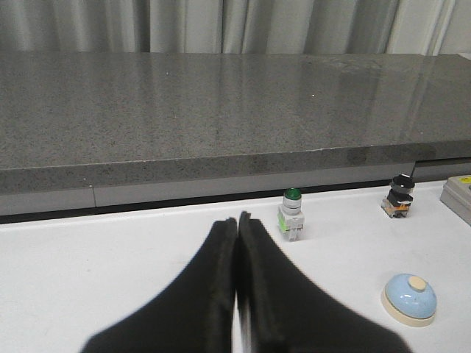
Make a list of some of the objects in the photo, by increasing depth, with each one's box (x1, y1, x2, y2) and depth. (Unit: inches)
light blue round object: [386, 274, 436, 319]; 16.9 in
clear bottle green cap: [284, 188, 302, 200]; 20.5 in

